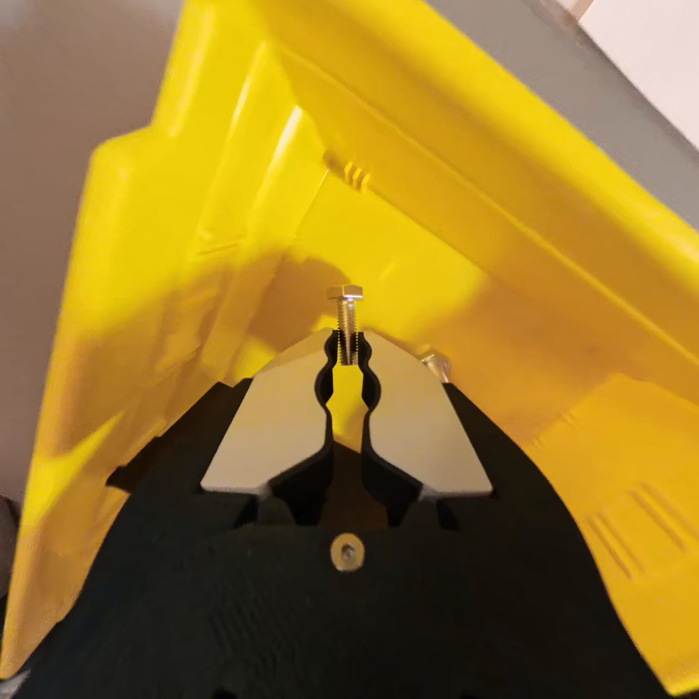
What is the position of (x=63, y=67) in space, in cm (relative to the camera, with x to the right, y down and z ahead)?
(-12.1, -12.0, 12.4)

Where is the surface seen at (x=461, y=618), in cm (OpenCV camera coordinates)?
(1.7, 4.0, 4.3)

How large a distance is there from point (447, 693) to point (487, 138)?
79mm

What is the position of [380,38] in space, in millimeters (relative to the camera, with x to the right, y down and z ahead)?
(4, -43, 41)

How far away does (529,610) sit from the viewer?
1.74 inches

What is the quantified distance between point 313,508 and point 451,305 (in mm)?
125

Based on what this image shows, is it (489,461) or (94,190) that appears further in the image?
(489,461)

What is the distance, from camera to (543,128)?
0.134ft

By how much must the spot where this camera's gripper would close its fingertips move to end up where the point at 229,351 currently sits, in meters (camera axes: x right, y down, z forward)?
(-0.065, 0.008, 0.013)

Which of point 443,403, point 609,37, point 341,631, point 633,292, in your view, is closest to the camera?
point 341,631

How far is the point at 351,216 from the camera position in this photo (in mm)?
139

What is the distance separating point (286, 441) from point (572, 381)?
168 millimetres

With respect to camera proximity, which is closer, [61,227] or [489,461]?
[489,461]

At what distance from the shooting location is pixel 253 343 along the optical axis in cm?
17.0

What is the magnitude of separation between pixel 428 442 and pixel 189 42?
9.1 centimetres

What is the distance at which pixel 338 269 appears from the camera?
0.150 meters

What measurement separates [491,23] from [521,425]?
191 mm

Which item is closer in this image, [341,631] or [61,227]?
[341,631]

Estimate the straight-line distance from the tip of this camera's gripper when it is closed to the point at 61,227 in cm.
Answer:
15.9

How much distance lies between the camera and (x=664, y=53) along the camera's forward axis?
0.364 ft

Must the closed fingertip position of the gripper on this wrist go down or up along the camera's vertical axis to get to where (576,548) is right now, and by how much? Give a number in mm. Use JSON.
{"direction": "down", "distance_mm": 45}

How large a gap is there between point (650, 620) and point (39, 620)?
25.5 cm

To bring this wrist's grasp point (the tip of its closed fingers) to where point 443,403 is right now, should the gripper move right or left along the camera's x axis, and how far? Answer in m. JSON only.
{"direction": "right", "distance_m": 0.029}

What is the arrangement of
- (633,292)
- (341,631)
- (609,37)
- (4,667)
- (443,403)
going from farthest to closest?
(4,667)
(609,37)
(443,403)
(633,292)
(341,631)

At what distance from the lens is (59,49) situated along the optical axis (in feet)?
0.400

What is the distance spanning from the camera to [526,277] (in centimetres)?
11.1

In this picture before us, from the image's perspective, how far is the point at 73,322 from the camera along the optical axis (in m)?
0.057
